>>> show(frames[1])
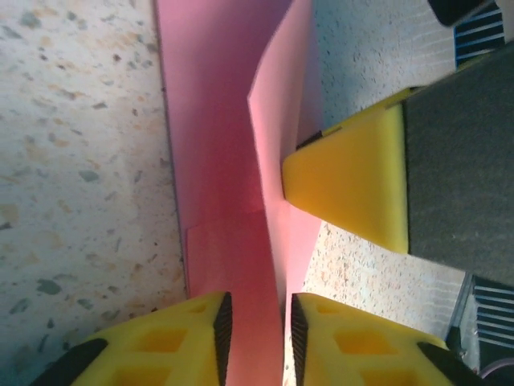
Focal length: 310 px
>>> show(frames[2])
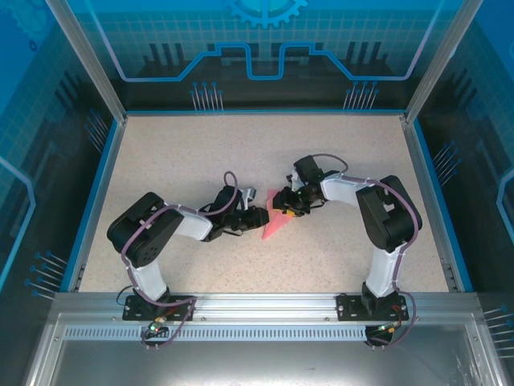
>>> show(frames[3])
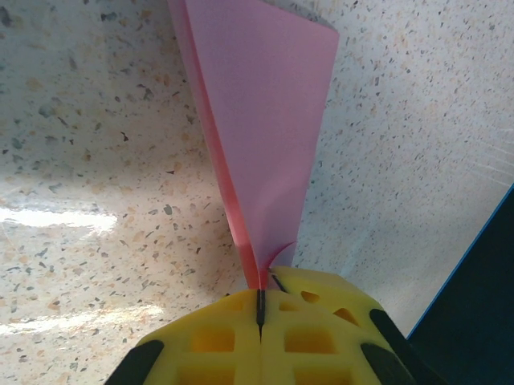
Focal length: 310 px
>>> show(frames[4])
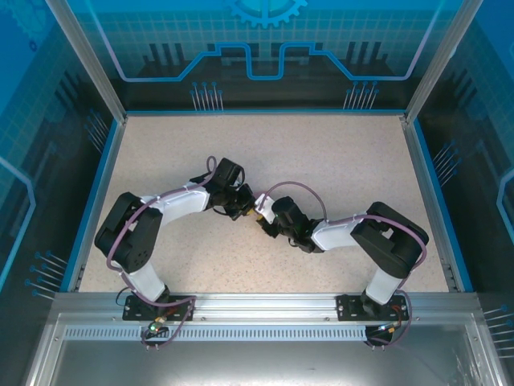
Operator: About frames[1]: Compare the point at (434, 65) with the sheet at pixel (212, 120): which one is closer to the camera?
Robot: sheet at pixel (212, 120)
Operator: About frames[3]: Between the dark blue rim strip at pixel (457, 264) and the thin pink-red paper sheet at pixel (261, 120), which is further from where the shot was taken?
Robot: dark blue rim strip
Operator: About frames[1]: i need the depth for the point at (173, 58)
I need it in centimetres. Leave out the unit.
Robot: 9
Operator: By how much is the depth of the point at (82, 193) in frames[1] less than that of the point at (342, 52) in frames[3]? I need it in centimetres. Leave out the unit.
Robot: 6
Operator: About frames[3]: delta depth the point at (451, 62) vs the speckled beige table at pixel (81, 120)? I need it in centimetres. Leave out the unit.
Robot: 11
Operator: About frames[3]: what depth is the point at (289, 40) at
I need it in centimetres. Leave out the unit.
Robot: 12
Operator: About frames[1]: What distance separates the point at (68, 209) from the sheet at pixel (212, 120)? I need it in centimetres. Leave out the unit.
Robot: 5
